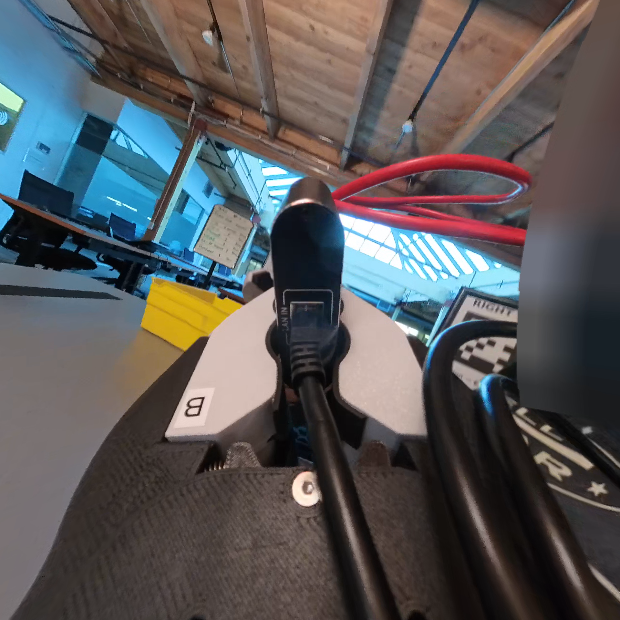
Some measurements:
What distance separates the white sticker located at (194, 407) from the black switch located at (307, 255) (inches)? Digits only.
2.0

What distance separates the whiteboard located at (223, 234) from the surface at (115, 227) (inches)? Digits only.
112.0

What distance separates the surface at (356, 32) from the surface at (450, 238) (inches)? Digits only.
120.1

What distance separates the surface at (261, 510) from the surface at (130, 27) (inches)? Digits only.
231.2

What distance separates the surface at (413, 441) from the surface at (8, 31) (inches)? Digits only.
235.1

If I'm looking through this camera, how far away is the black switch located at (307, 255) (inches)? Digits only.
3.0

